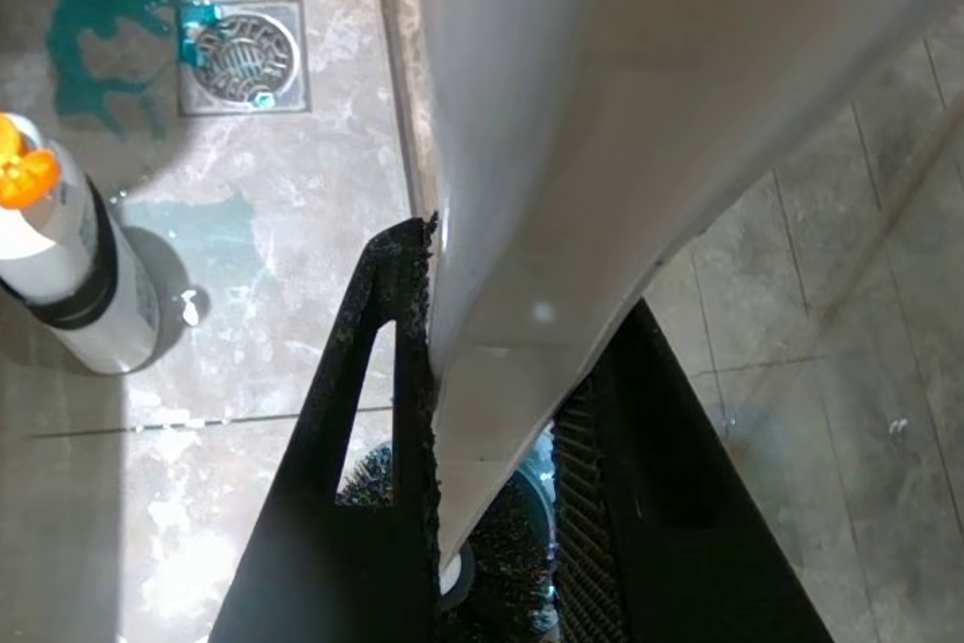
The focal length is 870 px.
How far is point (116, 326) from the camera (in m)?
0.519
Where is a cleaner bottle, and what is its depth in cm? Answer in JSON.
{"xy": [47, 239], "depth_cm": 39.8}
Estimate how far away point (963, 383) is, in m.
0.659
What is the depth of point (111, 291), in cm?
48.1
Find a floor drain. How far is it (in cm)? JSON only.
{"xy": [244, 77], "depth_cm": 68.6}
